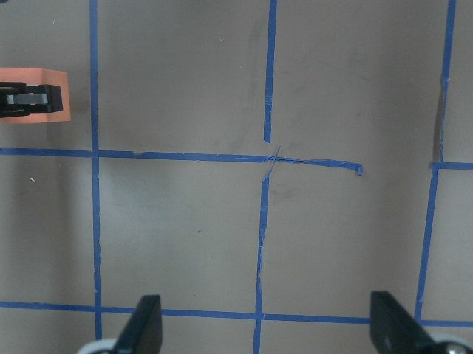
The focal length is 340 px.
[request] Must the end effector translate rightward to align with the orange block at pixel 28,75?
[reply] No
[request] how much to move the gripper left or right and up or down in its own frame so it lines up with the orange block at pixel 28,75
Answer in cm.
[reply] Shift 23.8 centimetres left and 14.6 centimetres up.
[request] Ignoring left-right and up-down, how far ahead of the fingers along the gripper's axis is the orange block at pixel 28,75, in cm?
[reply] That'd be 21.9 centimetres.
